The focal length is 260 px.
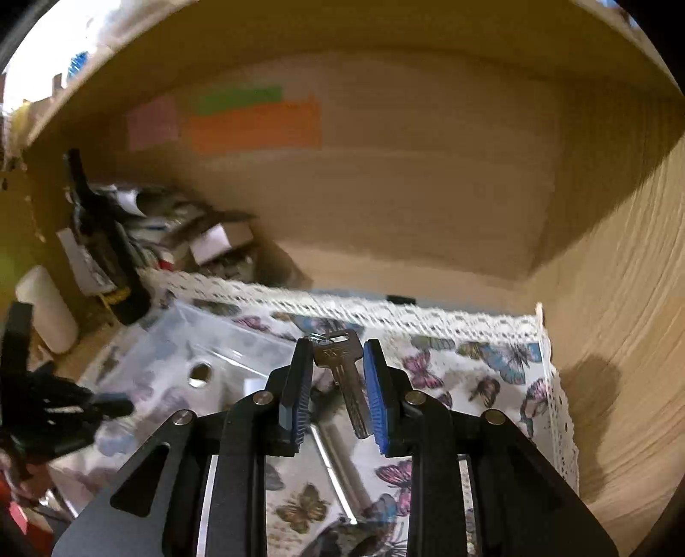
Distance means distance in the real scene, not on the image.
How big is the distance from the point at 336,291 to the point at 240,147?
263mm

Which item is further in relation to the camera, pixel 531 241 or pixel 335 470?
pixel 531 241

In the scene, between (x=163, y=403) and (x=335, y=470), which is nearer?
(x=335, y=470)

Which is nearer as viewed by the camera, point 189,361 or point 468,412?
point 468,412

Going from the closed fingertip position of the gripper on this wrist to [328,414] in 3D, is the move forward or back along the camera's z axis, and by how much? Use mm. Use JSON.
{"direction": "forward", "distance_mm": 111}

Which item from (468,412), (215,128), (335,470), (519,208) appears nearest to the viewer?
(335,470)

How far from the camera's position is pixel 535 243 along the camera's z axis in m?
0.295

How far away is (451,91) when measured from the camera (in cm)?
22.1

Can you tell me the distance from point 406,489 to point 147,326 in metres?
0.392

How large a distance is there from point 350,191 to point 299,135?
0.334 ft

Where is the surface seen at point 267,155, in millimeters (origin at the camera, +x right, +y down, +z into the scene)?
(-93, -176, 325)

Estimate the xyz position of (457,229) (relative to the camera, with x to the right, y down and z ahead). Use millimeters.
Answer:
(162, -75, 324)

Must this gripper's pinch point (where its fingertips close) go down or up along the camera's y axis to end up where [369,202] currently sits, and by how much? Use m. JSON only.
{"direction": "up", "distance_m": 0.145}

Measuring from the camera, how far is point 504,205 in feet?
0.930

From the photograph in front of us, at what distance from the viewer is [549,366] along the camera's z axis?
0.215 meters

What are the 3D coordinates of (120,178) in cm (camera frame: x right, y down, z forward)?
(-45.5, -22.4, 38.7)

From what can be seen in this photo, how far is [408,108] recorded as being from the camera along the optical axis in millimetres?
249

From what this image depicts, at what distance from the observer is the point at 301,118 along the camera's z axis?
0.936ft

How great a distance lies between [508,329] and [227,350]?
355 millimetres

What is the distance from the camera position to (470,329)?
0.980ft

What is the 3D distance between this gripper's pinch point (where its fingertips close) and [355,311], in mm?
204

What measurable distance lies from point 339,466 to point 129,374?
28.3 cm

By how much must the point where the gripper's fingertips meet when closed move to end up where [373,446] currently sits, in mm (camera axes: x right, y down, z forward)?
(34, 114, 83)

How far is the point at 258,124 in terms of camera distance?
11.72 inches

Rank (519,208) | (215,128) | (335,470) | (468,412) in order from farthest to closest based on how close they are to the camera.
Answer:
1. (215,128)
2. (519,208)
3. (468,412)
4. (335,470)

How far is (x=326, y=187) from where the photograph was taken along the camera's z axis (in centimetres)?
33.7

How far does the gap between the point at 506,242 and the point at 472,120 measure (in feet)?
0.564
